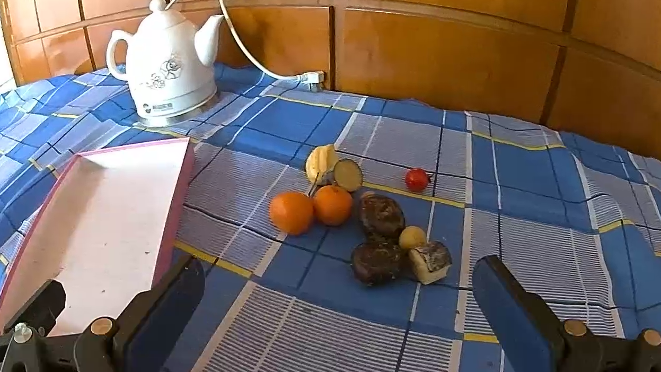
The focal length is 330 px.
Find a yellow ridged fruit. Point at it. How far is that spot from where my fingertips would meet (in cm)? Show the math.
Where the fingertips would meet: pixel (340, 250), depth ≈ 12.9 cm
Yellow ridged fruit: pixel (322, 159), depth ≈ 36.1 cm
Forward = object depth − fingertip depth = 36.1 − 12.9 = 23.2 cm
Right of the fingertips ≈ -1.8 cm
Down from the fingertips ≈ -3.7 cm
Distance = √(forward² + right² + down²) = √(23.2² + (-1.8)² + (-3.7)²) = 23.6 cm
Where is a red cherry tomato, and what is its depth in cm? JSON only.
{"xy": [416, 181], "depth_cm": 35.0}
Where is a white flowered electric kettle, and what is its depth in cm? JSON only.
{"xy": [169, 75], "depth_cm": 43.0}
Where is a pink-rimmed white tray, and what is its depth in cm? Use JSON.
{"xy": [101, 235], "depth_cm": 27.6}
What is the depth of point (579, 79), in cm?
42.9
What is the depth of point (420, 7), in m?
0.464
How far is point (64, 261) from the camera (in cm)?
24.0
